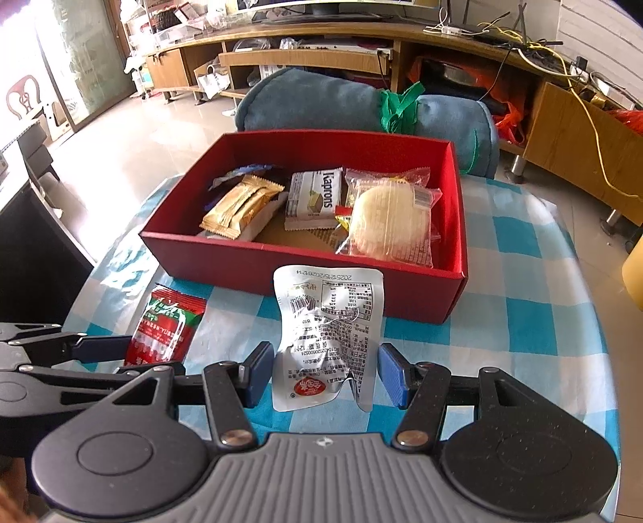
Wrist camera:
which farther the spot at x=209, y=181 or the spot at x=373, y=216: The spot at x=209, y=181.
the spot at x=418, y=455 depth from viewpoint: 5.1 centimetres.
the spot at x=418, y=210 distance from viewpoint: 20.9 centimetres.
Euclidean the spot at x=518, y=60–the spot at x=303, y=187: 66.8 centimetres.
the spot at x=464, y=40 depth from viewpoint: 52.0 centimetres.
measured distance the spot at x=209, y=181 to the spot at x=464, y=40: 72.5 centimetres.
